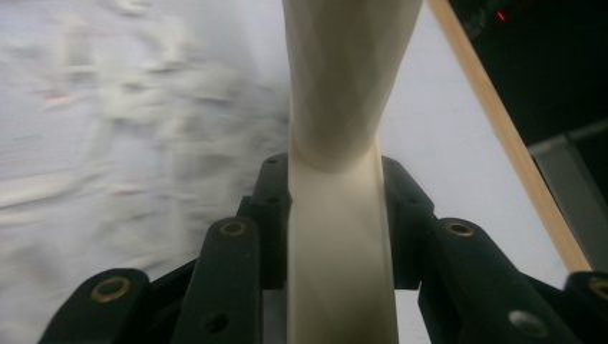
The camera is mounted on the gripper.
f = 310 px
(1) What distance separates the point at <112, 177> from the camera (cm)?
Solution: 11.7
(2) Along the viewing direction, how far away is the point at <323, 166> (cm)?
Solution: 9.2
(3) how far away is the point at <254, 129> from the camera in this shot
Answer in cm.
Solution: 15.6
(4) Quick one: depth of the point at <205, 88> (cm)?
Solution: 14.9
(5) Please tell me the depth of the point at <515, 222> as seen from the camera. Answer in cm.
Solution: 24.9
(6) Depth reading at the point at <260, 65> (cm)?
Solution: 17.3
